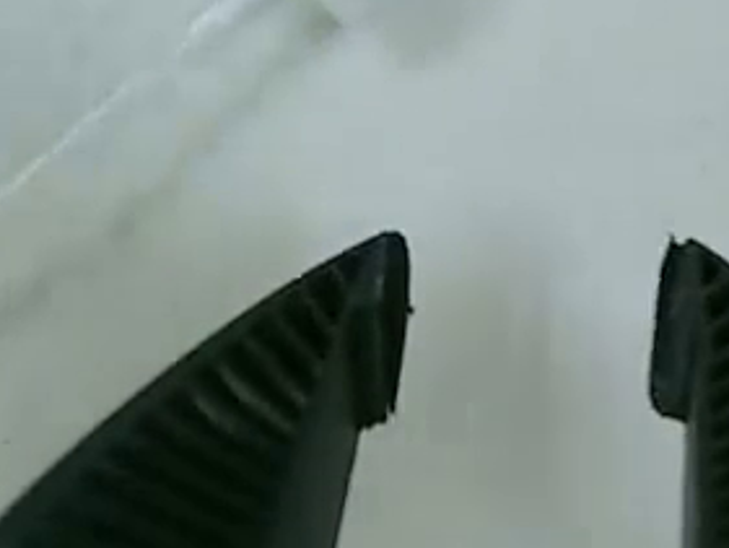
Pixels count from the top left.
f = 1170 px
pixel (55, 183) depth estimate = 19.1 centimeters
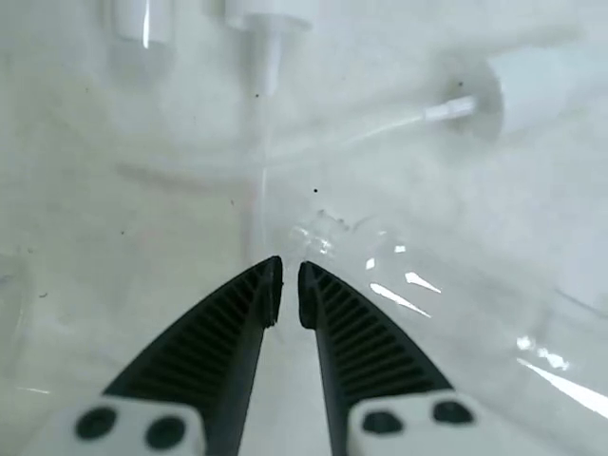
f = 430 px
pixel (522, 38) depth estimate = 12.7 centimeters
